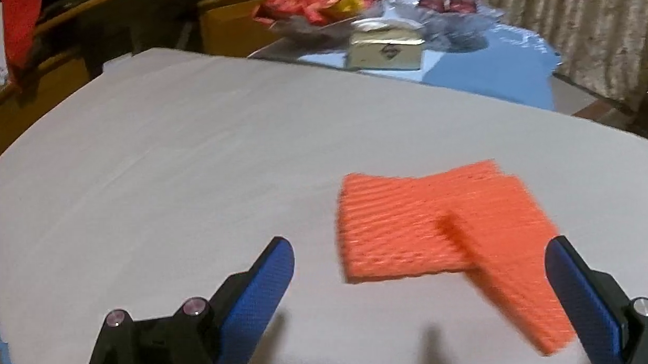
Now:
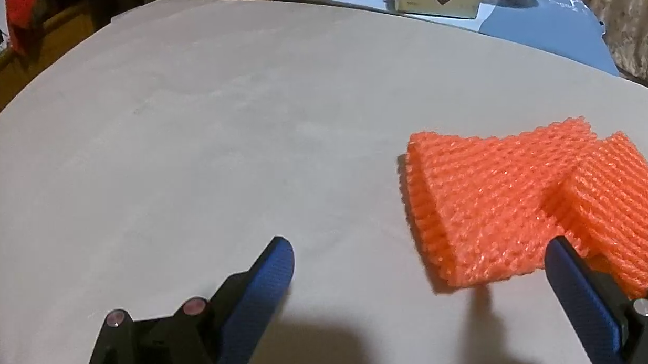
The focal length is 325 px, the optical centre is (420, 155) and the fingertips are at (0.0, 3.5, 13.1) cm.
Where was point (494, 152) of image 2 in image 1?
[407, 189]
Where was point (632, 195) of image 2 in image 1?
[510, 222]
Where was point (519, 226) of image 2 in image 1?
[410, 243]
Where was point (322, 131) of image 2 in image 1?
[277, 175]
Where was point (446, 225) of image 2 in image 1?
[355, 242]
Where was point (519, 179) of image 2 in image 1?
[422, 208]
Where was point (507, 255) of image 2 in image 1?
[396, 263]
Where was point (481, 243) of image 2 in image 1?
[382, 253]
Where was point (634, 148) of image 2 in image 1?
[521, 182]
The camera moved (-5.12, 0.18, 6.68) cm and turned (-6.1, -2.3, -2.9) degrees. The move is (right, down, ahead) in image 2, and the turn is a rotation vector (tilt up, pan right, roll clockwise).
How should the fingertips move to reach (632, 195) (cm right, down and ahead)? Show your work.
Same point in image 1: (510, 222)
Lens distortion: too large to triangulate
Depth by eye ≈ 15.9 cm
Right of the camera ≈ 12.3 cm
Down from the camera ≈ 2.3 cm
From the fingertips = (right, down, depth) - fingertips = (12.3, 2.3, 15.9) - (0.0, 3.5, 13.1) = (12.3, -1.2, 2.8) cm
Between the fingers? no
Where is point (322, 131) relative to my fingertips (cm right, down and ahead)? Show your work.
Same point in image 1: (277, 175)
Lens distortion: too large to triangulate
Depth by eye ≈ 22.6 cm
Right of the camera ≈ -7.1 cm
Down from the camera ≈ -1.7 cm
From the fingertips = (right, down, depth) - fingertips = (-7.1, -1.7, 22.6) - (0.0, 3.5, 13.1) = (-7.1, -5.2, 9.5) cm
Between the fingers? no
